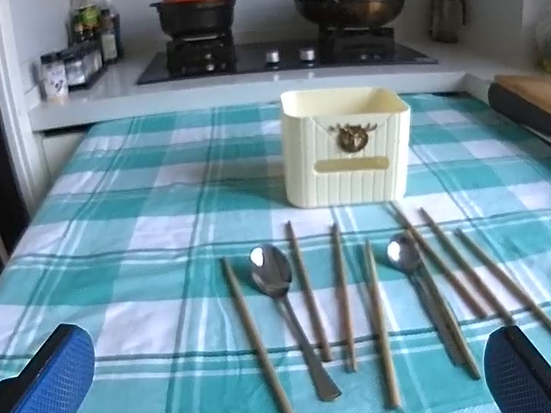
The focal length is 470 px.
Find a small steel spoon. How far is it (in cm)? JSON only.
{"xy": [401, 250], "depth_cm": 48.9}
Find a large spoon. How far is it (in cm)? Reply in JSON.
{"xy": [272, 270], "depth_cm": 47.0}
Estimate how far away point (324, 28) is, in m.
1.274
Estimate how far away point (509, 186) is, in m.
0.641
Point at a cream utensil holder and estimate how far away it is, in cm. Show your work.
Position in the image: (343, 137)
Edge pixels: (283, 150), (407, 142)
Size in pixels = sqrt((407 - 283)^2 + (150 - 142)^2) = 124 px
Actual size: about 15.9 cm
Depth = focal length * actual size / size in pixels = 470 * 15.9 / 124 = 60.3 cm
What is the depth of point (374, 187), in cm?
60.6
